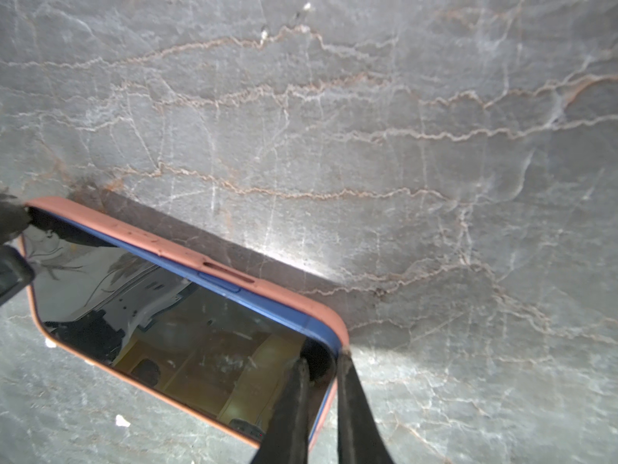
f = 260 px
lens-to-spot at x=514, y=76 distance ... 0.07m
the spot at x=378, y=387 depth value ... 0.11m
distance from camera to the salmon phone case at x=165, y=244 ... 0.11m
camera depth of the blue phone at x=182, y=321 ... 0.12m
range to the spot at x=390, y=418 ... 0.11m
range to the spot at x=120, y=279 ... 0.12m
